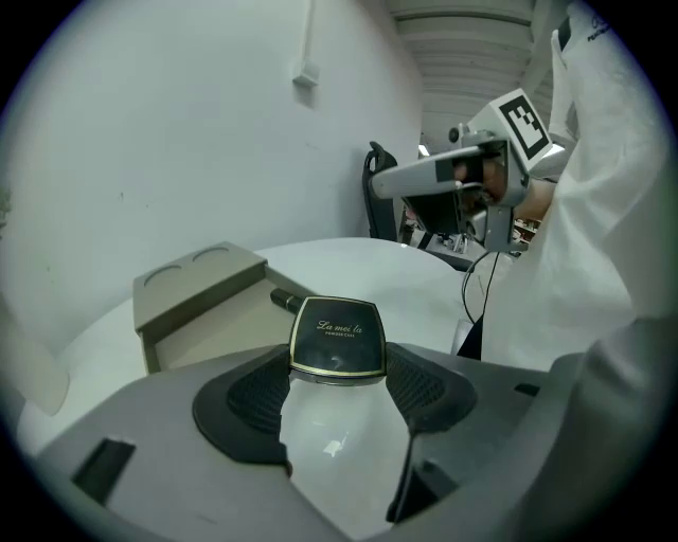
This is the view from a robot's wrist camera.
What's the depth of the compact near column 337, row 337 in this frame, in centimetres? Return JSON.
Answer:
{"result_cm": 9.4}
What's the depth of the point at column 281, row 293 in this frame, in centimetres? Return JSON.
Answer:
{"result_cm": 24.3}
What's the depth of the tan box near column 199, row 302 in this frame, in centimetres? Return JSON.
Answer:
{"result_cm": 19.7}
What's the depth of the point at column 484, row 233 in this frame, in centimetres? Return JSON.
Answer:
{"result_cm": 12.8}
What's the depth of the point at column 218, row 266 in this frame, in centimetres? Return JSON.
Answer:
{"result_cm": 25.7}
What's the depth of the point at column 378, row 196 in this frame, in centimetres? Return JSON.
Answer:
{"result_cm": 14.7}
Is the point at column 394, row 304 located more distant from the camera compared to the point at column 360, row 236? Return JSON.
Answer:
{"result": false}
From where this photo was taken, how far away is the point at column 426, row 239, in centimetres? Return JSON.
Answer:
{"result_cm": 107.9}
